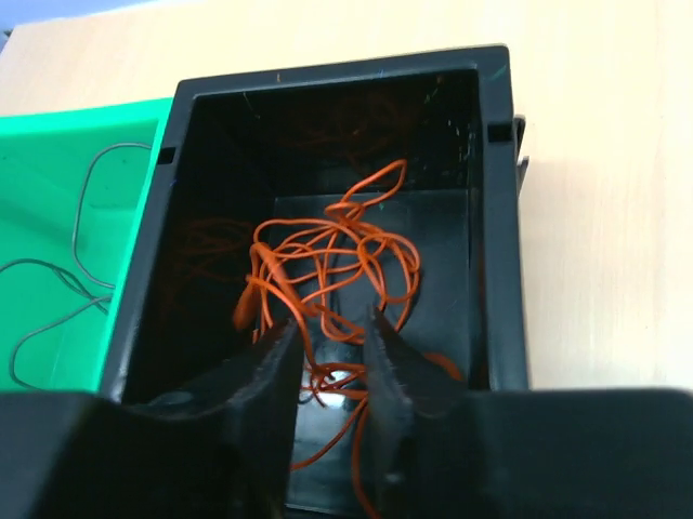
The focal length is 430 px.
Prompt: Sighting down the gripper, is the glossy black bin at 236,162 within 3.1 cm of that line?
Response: no

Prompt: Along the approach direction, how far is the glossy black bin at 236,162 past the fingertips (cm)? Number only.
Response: 6.7

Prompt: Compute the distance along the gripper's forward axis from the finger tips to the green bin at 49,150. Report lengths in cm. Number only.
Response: 8.9

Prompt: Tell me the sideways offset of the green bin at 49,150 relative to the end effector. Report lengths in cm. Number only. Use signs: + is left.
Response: +13.6

